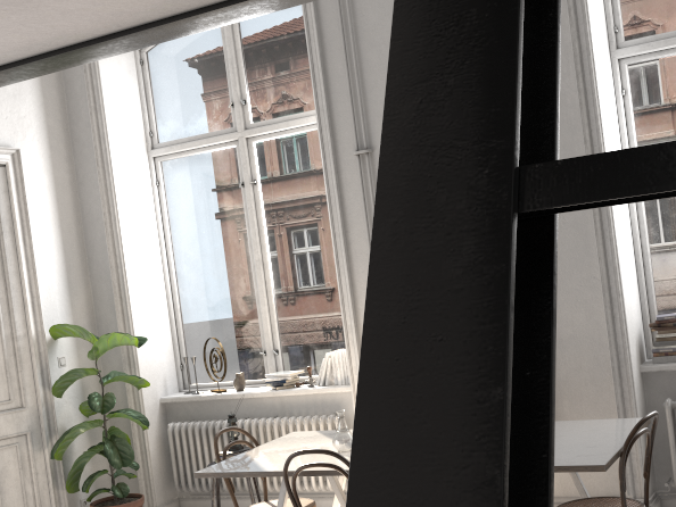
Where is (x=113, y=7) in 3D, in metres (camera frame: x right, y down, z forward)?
(-0.53, -0.58, 2.38)

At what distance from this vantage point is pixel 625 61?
6.41m

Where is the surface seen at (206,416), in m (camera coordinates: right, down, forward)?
(-1.01, 1.26, 7.71)

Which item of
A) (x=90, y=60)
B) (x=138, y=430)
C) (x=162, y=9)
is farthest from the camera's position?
(x=138, y=430)

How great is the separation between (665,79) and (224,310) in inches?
143

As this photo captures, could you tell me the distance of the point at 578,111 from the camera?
6059mm

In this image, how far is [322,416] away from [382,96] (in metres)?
2.26

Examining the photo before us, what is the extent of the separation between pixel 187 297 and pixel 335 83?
2.27m

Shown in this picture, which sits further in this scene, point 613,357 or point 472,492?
point 613,357

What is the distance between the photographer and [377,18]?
6619 millimetres

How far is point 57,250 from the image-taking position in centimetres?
753

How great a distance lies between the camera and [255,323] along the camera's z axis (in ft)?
25.4

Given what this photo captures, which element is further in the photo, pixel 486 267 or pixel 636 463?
pixel 636 463

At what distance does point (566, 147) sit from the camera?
240 inches

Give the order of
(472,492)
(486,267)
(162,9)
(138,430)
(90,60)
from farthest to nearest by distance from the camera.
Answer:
(138,430) → (90,60) → (162,9) → (486,267) → (472,492)

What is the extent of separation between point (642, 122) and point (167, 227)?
12.2ft

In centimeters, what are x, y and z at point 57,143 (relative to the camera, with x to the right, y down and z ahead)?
(-214, -84, 769)

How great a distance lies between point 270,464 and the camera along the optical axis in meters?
5.37

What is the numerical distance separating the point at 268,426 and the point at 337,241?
1490mm

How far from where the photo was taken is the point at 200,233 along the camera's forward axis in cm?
793

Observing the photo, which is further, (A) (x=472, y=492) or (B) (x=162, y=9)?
(B) (x=162, y=9)

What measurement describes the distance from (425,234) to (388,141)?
7 centimetres

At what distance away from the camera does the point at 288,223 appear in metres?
7.57
